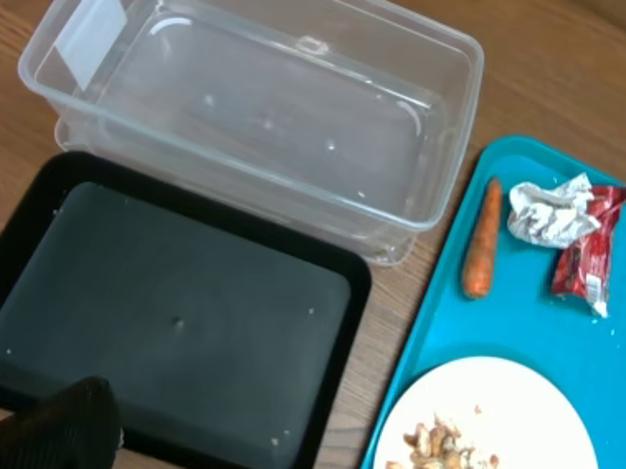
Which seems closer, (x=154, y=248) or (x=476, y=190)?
(x=154, y=248)

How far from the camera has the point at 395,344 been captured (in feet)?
1.491

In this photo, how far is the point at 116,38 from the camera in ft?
1.594

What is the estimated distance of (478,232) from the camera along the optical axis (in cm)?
47.6

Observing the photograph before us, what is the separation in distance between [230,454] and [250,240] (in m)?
0.168

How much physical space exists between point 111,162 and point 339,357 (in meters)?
0.246

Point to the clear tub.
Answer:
(260,85)

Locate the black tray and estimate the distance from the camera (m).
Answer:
[161,324], 0.439 m

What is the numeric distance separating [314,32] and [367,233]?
0.662 feet

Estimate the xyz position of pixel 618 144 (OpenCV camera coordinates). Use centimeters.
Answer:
(33.4, -9.8, 54.7)

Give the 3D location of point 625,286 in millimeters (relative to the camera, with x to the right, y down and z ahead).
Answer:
(306, 51, 493)

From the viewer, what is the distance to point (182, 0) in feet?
1.696

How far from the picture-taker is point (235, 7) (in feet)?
1.669

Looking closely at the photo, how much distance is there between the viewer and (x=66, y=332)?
0.432 metres

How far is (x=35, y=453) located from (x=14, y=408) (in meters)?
0.381

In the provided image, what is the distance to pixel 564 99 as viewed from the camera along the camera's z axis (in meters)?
0.556

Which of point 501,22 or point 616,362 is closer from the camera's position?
point 616,362

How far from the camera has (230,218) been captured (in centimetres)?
46.2
